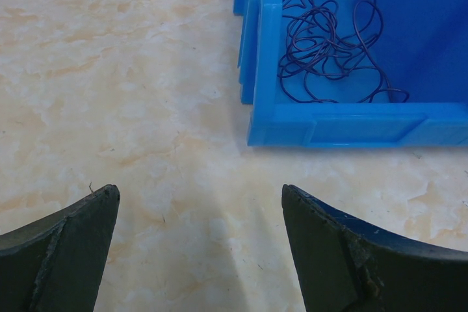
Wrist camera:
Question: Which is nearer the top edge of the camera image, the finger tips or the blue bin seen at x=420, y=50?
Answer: the blue bin seen at x=420, y=50

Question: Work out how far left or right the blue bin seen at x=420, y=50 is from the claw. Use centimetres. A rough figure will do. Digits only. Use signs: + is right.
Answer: +18

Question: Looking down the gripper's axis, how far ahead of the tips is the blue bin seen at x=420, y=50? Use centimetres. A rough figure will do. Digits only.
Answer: 12

